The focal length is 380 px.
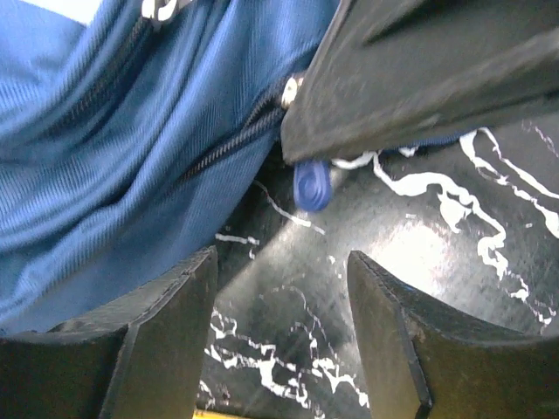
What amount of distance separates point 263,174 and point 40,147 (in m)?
0.126

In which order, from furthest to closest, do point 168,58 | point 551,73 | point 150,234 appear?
point 150,234, point 168,58, point 551,73

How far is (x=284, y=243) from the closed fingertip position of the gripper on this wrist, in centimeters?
7.1

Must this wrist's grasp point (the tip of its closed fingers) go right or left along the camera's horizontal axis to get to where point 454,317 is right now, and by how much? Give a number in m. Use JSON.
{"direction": "right", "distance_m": 0.038}

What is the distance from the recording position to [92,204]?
4.94 inches

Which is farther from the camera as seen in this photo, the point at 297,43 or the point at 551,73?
the point at 297,43

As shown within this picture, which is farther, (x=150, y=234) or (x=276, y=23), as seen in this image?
(x=150, y=234)

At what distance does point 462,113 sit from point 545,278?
181 millimetres

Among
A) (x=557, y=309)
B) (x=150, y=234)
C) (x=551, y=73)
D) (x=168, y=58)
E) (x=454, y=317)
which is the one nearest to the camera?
(x=551, y=73)

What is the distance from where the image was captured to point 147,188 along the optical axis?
12.7cm

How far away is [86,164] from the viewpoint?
0.124m

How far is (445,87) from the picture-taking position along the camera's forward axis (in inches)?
2.92

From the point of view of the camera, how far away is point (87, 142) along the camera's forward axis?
124mm

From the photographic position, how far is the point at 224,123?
133 millimetres

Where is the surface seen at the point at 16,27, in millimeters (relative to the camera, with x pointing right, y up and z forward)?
(-79, 54, 113)

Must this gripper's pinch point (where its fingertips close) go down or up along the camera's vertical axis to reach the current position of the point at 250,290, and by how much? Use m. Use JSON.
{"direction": "down", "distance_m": 0.028}

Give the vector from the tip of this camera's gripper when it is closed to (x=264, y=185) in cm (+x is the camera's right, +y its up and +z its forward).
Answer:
(-0.9, 3.3, 7.6)

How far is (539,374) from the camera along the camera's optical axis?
1.61 inches

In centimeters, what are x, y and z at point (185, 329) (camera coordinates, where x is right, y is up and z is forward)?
(-2.6, -3.3, 10.3)

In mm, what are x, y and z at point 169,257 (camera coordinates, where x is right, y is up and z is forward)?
(-47, -20, 161)

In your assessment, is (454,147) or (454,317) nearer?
(454,317)

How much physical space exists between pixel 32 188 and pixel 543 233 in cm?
24.9

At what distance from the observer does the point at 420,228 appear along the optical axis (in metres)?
0.216

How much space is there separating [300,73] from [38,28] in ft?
0.262

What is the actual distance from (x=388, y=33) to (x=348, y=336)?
6.64 inches

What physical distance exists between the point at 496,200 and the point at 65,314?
22.6 cm

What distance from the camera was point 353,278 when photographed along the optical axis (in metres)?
0.136
